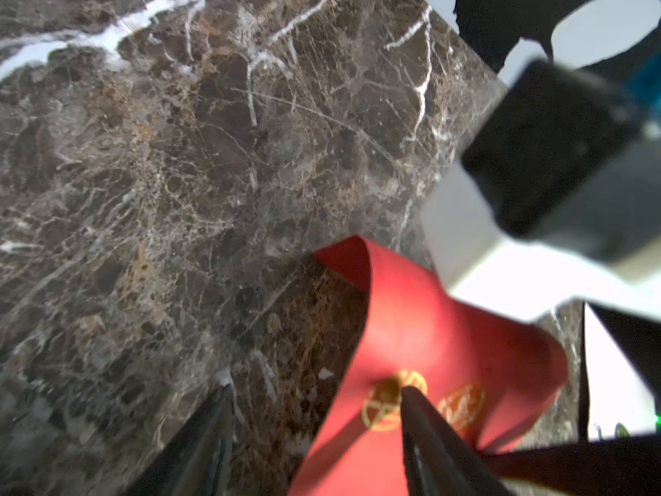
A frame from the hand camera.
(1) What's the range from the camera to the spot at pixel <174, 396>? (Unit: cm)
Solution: 11.0 centimetres.
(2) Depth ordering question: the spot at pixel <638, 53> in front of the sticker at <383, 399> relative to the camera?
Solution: No.
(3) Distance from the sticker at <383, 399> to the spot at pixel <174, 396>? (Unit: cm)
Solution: 8.2 centimetres.
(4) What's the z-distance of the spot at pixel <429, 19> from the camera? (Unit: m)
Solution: 0.291 metres.
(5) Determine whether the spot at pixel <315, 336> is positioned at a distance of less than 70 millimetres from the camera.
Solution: No.
